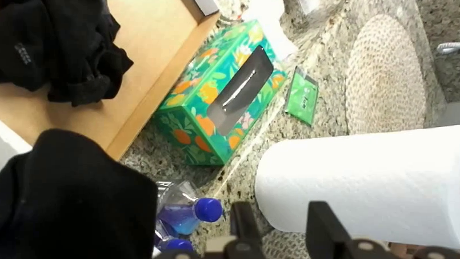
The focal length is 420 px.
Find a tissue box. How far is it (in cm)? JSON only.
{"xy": [213, 106], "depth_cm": 63.0}
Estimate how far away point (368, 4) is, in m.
0.877
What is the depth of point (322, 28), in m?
0.818
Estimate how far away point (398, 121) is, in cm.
98.7
